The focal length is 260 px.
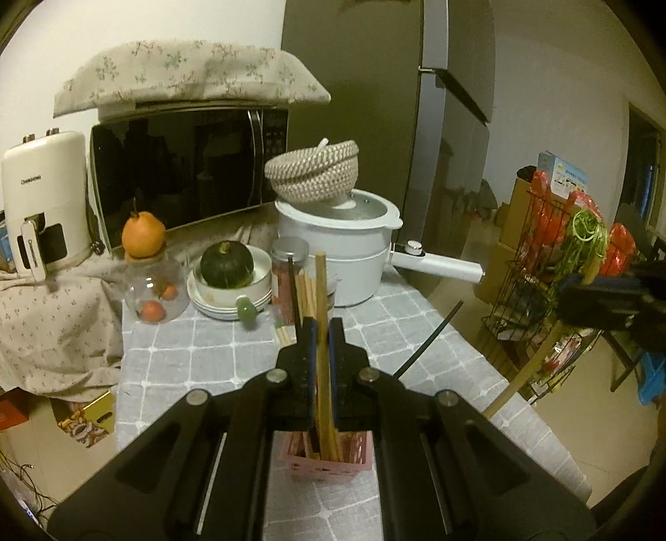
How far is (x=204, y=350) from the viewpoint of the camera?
35.6cm

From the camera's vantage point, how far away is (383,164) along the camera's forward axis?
612mm

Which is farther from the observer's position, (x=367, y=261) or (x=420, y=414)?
(x=367, y=261)

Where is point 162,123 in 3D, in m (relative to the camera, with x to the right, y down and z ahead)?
(-0.287, -0.248, 0.344)

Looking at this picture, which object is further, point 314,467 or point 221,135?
point 221,135

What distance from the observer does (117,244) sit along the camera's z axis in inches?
14.45

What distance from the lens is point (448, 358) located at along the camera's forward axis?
1.229 ft

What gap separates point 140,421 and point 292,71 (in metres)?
0.70

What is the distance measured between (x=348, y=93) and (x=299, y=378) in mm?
736

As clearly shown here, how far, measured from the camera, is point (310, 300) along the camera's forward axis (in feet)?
0.68

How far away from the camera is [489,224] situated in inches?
86.05

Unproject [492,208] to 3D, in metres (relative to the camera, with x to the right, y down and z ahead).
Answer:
(1.748, -0.543, 2.167)

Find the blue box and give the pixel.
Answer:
(562, 175)

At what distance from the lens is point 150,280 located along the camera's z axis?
364 millimetres

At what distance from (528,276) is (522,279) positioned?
0.068 feet

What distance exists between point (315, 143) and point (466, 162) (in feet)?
1.72

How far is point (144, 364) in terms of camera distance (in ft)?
0.99
